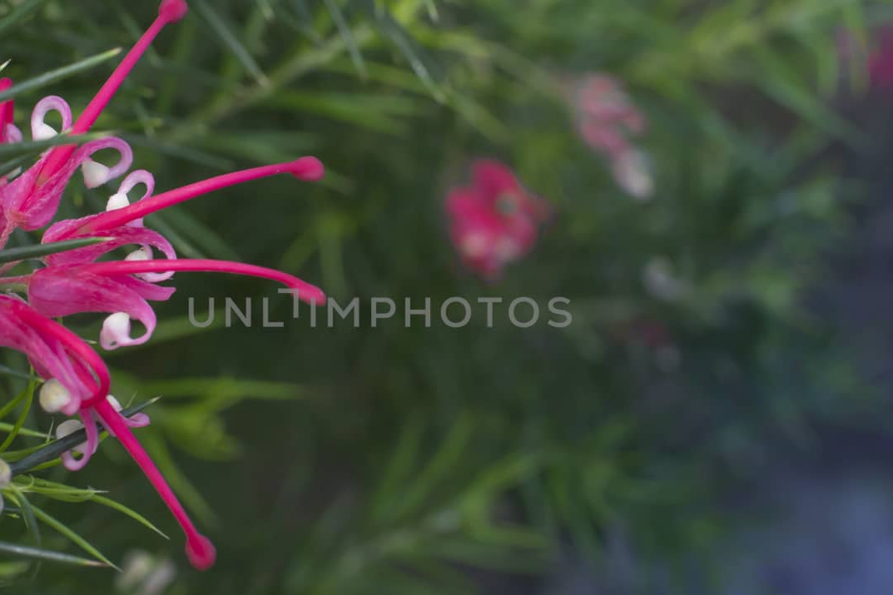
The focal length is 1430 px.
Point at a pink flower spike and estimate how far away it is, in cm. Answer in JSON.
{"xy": [186, 194], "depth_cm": 11.2}
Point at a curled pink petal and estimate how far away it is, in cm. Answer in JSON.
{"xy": [41, 345], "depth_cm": 11.0}
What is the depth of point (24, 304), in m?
0.111
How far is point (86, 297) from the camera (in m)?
0.113
